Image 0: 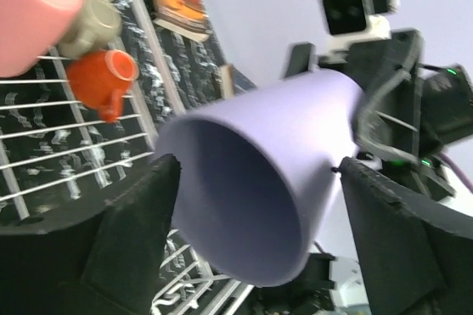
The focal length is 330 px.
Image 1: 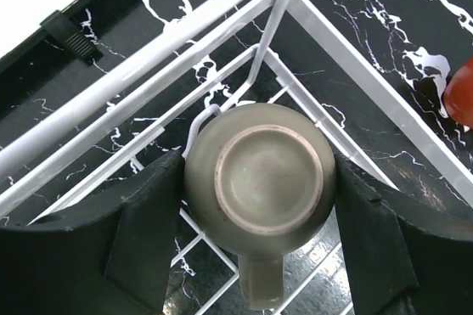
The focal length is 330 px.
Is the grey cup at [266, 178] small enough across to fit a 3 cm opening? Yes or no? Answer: No
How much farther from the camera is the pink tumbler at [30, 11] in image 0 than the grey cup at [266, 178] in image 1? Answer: 13.5 cm
